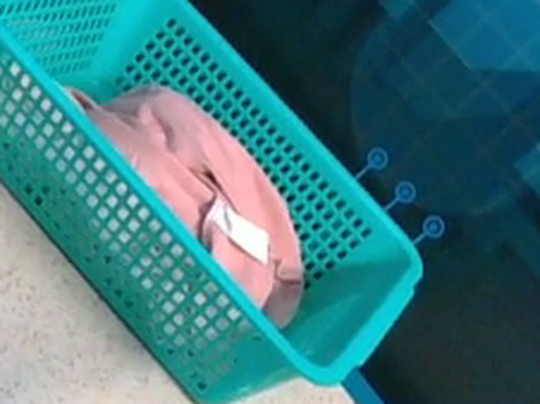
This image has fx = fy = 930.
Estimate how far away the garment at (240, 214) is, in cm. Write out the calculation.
Actual size: about 21.3 cm
Endpoints: (129, 91), (304, 285)
Apparent size = sqrt((304 - 129)^2 + (285 - 91)^2) = 261 px
Depth = focal length * actual size / apparent size = 930 * 21.3 / 261 = 75.9 cm
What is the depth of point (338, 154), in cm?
80.1
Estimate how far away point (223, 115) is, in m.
0.79
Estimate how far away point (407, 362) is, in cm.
79.3
